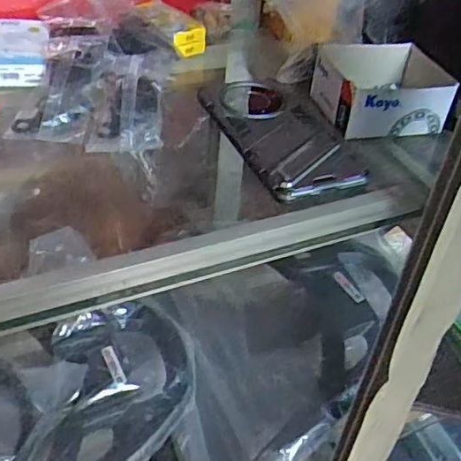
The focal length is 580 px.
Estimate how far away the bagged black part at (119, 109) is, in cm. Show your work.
Edge pixels: (123, 55), (123, 152)
Physical size ≈ 8.0 cm
Size in the image = 152 − 55 = 97 px
Distance from the camera = focal length × physical size / size in the image = 580 × 8.0 / 97 = 47.8 cm
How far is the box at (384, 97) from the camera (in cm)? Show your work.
Edge pixels: (310, 91), (457, 90)
Physical size ≈ 13.1 cm
Size in the image = √((457 − 310)² + (91 − 90)²) = 147 px
Distance from the camera = focal length × physical size / size in the image = 580 × 13.1 / 147 = 51.7 cm
